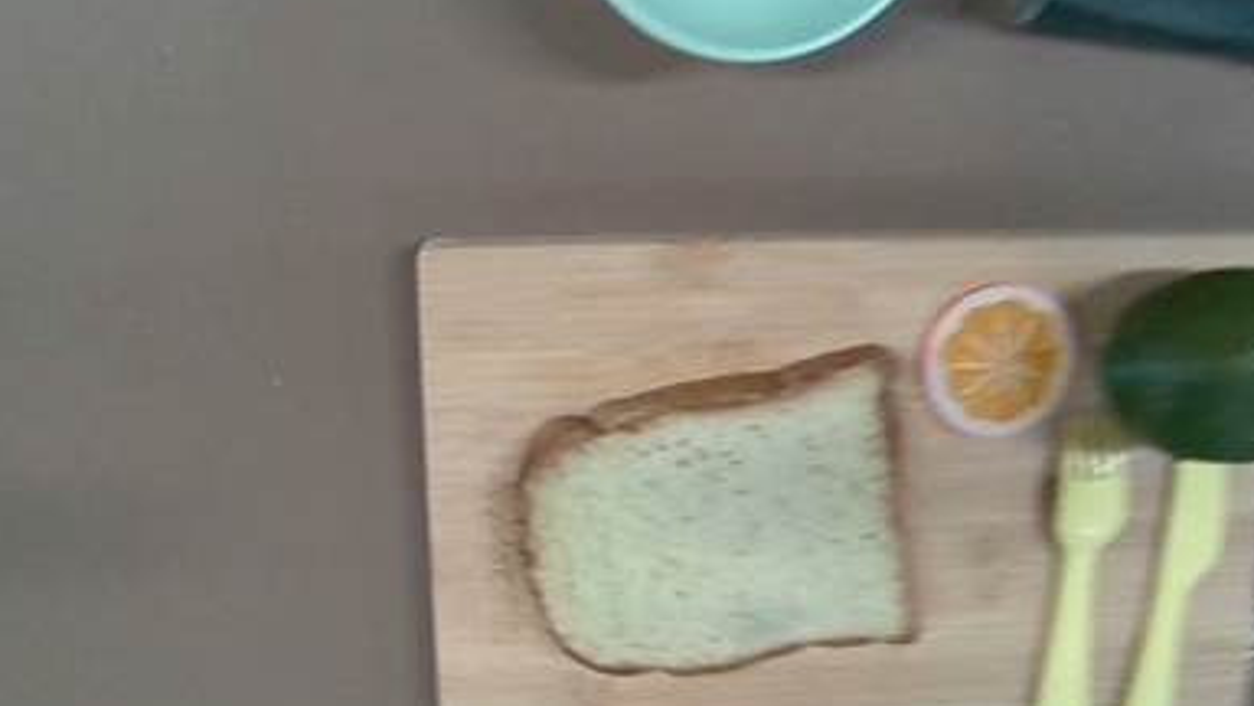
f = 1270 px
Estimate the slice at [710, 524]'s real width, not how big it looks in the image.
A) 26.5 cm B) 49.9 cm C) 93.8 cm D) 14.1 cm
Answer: D)
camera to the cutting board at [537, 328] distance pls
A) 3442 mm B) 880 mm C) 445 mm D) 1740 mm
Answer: C)
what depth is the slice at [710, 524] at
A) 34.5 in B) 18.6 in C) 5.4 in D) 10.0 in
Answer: B)
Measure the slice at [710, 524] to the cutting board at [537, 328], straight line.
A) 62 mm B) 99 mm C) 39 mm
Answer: B)
